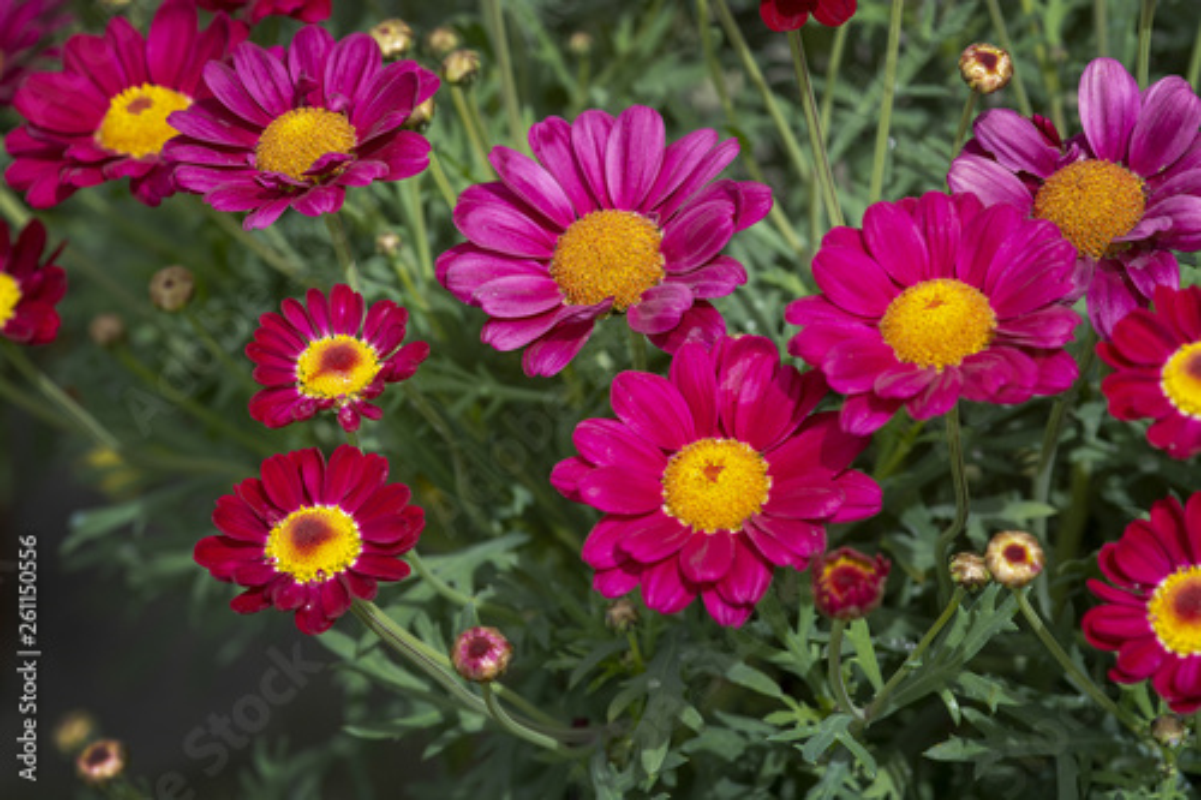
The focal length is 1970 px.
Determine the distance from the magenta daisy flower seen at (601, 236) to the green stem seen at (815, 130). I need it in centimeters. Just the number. 4.4
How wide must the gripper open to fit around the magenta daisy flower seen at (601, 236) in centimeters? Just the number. 6.1
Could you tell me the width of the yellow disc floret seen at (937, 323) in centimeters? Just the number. 1.9
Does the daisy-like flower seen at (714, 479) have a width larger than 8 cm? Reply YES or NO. NO
